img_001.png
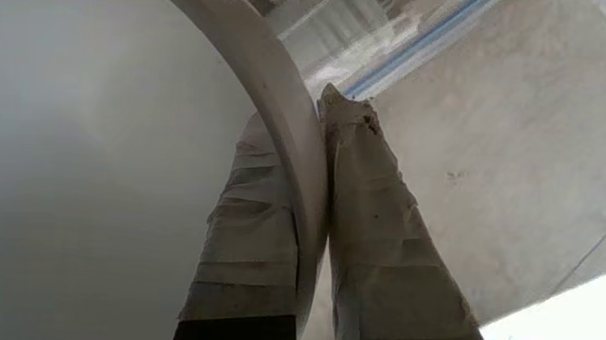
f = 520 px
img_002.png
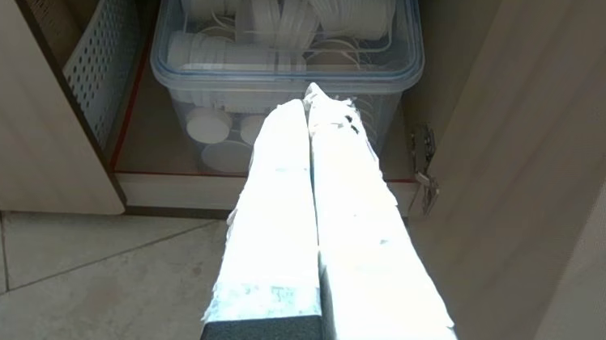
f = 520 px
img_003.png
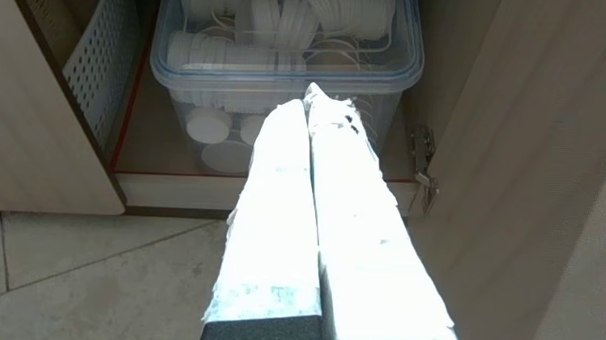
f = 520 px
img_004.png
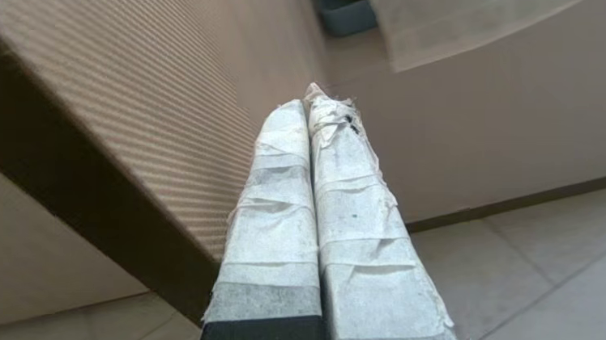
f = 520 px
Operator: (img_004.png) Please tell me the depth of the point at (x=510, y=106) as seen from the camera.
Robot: 70.2 cm.
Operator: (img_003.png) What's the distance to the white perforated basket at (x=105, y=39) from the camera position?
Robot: Roughly 68.7 cm.
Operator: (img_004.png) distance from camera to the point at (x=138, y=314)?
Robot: 103.2 cm from the camera.
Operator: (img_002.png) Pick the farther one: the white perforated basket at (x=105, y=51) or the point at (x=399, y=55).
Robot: The white perforated basket at (x=105, y=51) sits farther back.
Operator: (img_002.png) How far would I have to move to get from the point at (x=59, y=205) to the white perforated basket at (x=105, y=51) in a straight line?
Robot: They're about 23.5 cm apart.
